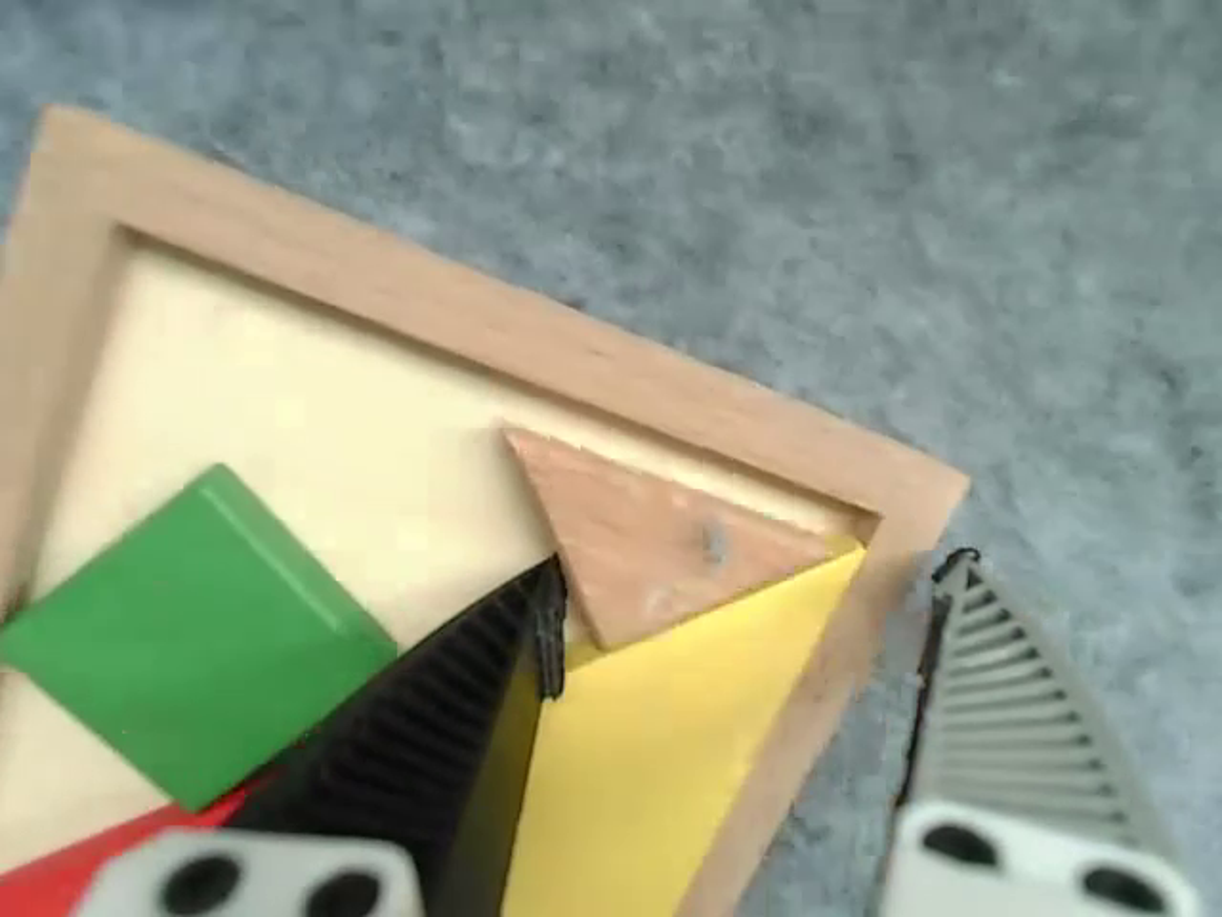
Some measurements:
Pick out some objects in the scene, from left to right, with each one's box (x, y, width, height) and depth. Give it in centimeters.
green square block: [0, 466, 397, 344], 11.0 cm
wooden puzzle tray: [0, 109, 968, 806], 10.6 cm
wooden triangle block: [504, 428, 332, 222], 11.4 cm
yellow block: [504, 543, 361, 374], 12.3 cm

